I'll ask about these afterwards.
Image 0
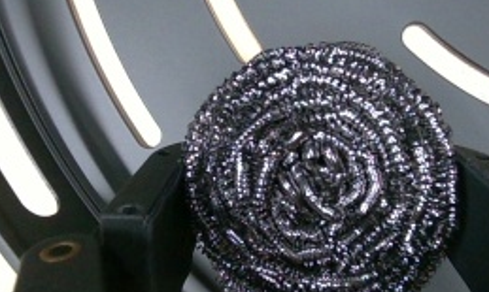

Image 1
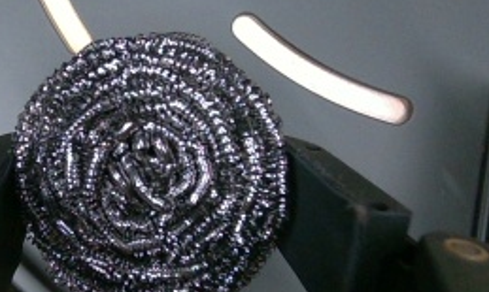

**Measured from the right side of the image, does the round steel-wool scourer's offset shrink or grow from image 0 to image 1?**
Grow

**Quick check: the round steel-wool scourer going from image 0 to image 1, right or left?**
Left

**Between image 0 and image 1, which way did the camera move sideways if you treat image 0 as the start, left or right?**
Right

